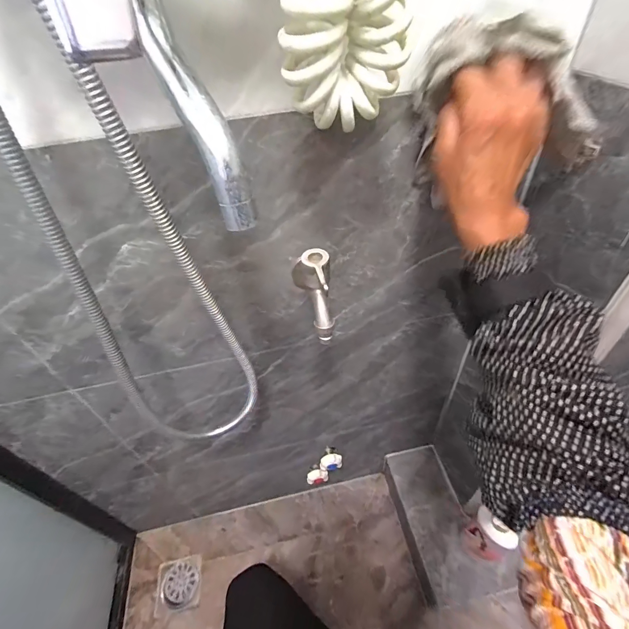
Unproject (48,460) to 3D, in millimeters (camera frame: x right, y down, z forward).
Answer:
(-442, 242, 583)

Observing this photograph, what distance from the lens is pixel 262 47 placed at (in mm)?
273

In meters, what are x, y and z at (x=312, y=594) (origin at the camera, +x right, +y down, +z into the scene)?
(-0.004, 0.599, 0.751)

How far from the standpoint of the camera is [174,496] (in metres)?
0.756

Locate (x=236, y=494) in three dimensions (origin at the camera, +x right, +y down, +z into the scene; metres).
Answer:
(-0.180, 0.418, 0.817)

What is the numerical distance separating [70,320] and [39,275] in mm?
65

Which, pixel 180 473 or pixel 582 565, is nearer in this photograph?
pixel 582 565

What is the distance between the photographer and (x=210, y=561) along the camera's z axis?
81.8 cm

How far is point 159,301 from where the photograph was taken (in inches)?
16.16

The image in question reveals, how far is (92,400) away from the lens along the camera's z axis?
1.667 feet

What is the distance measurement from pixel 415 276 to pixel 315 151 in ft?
0.702

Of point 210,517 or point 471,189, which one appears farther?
point 210,517

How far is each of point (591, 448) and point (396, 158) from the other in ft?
0.952

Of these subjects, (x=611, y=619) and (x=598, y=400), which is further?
(x=598, y=400)

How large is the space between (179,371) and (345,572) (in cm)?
59.6

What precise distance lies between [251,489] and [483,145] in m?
0.824

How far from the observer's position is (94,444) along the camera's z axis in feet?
1.896

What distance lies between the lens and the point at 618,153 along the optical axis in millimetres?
291

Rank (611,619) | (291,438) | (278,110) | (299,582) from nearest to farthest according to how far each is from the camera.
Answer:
(611,619) < (278,110) < (291,438) < (299,582)

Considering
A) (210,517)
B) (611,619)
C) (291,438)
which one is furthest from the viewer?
(210,517)

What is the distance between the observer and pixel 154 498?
735 millimetres

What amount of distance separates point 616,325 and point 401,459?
0.630 meters

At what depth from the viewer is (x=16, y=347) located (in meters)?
0.403
